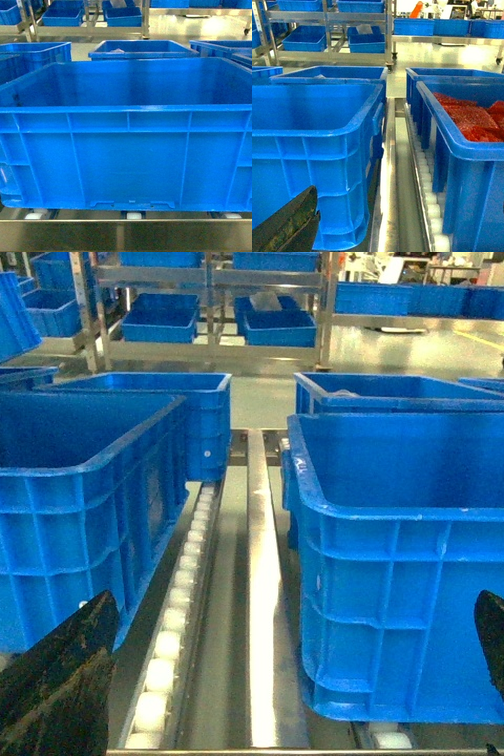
Give the along-axis distance from the fingertip plane to the box at pixel (291, 159). Tell me briefly.
Close to 121 millimetres.
Quick one: depth of the shiny divider rail at pixel (386, 188)? Tell me briefly.
That's 453 millimetres.
What's the left-right separation from the fingertips to the shiny divider rail at pixel (386, 188)? Tell me briefly.
Roughly 20 millimetres to the left for the shiny divider rail at pixel (386, 188).
In this wrist-cam shot, is the box at pixel (291, 159) on the left or the right side of the fingers? Tell me briefly.
It's left for the box at pixel (291, 159).
